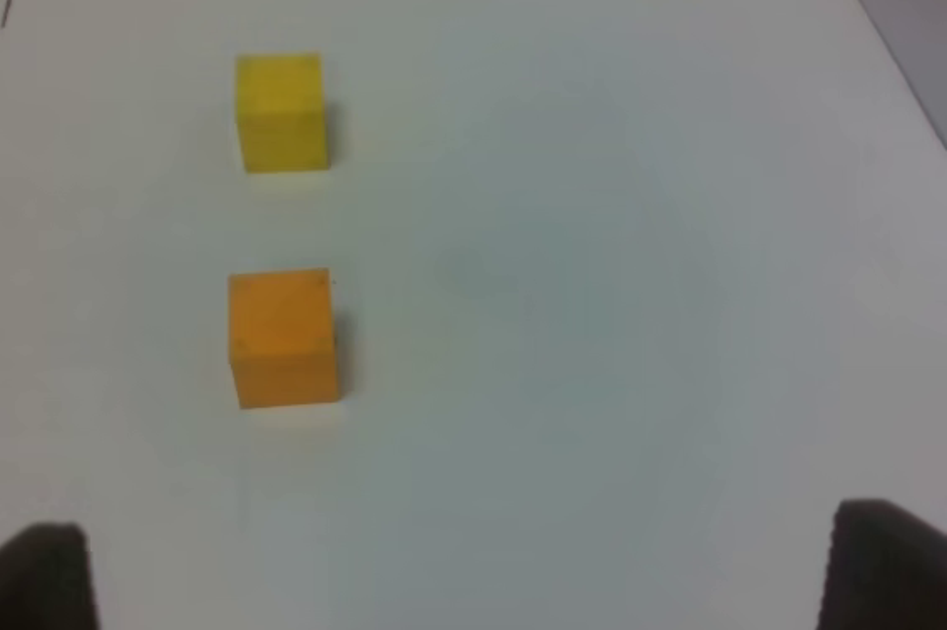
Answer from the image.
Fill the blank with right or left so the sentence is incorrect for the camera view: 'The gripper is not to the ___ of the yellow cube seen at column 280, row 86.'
right
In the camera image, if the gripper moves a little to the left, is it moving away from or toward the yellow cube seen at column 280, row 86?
toward
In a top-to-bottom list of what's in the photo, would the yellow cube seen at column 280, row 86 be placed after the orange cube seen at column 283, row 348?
no
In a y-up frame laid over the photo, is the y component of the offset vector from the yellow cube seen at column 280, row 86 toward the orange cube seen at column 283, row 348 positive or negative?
negative
